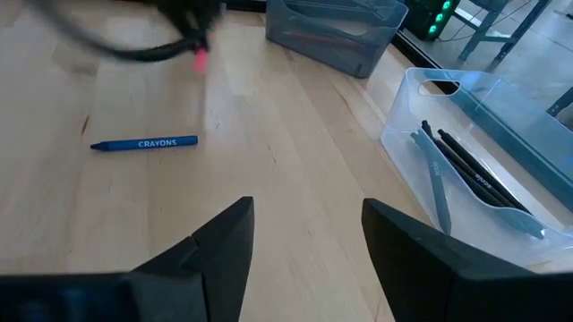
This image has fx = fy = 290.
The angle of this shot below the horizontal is 45 degrees.
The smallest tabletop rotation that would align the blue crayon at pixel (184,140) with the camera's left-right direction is 18 degrees.
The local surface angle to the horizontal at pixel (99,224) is 0 degrees.
